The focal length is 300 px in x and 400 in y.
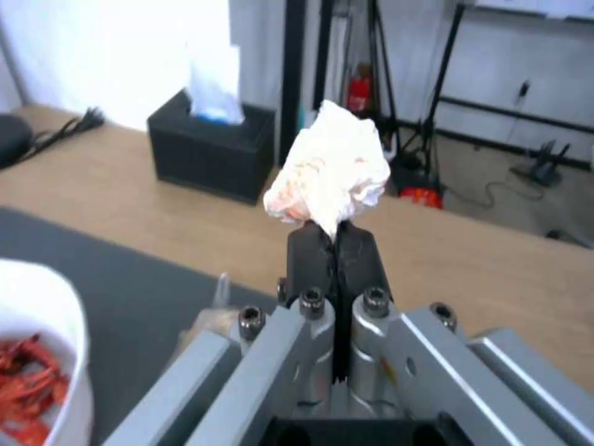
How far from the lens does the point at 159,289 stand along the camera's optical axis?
0.406m

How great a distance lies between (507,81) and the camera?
2377 millimetres

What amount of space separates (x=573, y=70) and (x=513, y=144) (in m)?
0.526

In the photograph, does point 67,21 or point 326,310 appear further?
point 67,21

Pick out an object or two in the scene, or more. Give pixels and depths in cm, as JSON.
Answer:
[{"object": "crumpled tissue", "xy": [327, 170], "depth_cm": 12.5}]

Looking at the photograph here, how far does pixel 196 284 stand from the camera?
1.364 ft

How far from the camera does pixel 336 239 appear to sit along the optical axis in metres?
0.124

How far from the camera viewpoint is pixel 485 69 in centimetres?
237.6

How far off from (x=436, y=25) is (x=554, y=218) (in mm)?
1338

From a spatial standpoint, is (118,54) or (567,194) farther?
(567,194)

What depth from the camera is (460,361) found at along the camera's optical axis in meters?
0.067

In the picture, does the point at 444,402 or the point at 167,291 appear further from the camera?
the point at 167,291

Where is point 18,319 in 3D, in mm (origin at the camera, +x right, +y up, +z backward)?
(-293, -76, -314)

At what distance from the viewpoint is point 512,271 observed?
49.7 cm

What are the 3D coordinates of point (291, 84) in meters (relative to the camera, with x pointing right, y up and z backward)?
(-0.013, 0.235, -0.680)

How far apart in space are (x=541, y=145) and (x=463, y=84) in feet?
2.540

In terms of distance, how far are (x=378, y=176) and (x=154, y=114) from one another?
1.618 feet

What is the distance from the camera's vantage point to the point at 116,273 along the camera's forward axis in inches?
16.32
